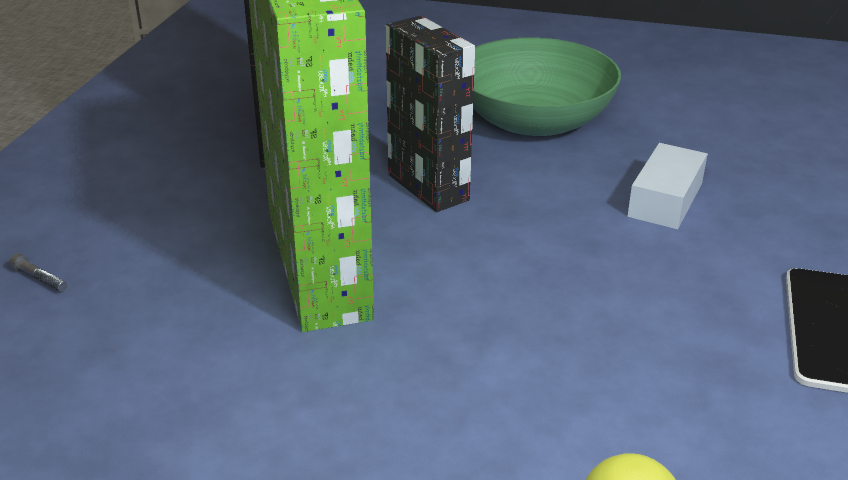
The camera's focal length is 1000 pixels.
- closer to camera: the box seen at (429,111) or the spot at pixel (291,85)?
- the spot at pixel (291,85)
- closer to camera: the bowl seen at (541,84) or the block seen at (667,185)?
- the block
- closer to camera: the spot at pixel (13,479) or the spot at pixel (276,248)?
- the spot at pixel (13,479)
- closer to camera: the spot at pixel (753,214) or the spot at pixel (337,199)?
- the spot at pixel (337,199)
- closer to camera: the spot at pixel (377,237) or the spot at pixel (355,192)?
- the spot at pixel (355,192)
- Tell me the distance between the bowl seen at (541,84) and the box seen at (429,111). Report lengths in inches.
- 12.1 inches
